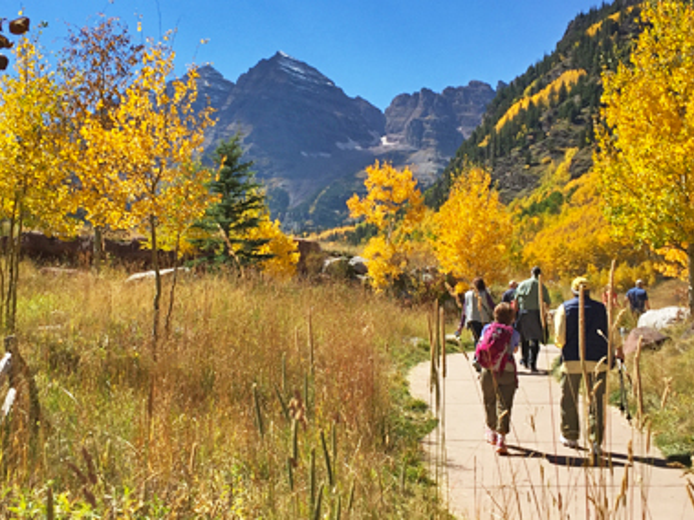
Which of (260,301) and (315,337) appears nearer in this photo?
(315,337)

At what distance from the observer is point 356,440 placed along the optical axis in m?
3.99

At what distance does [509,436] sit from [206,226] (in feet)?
46.6

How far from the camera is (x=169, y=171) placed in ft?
23.8

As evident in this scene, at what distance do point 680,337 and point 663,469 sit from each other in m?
4.73

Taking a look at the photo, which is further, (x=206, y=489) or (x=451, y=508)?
(x=451, y=508)

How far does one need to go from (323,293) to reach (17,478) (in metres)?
7.54

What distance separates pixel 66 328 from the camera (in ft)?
24.2

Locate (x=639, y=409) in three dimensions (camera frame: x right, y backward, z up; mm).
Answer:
(901, -1819, -463)

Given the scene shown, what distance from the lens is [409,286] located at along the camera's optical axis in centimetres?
2472

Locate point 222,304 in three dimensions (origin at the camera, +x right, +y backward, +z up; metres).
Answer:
(-1.92, -8.43, -0.69)

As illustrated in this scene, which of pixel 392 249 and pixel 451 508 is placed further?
pixel 392 249

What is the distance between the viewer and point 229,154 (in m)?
20.9

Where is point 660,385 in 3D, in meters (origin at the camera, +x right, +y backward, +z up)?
(3.77, -7.15, -1.53)

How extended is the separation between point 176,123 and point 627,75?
8201 mm

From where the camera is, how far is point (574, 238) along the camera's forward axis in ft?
156

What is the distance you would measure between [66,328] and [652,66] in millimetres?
10584

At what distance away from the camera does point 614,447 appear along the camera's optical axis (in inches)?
223

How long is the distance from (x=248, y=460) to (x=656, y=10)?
10897mm

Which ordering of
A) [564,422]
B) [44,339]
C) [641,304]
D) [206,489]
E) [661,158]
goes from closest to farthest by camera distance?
1. [206,489]
2. [564,422]
3. [44,339]
4. [661,158]
5. [641,304]

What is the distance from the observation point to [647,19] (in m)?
10.5

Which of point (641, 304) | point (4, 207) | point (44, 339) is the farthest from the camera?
point (641, 304)

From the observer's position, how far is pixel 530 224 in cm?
6478
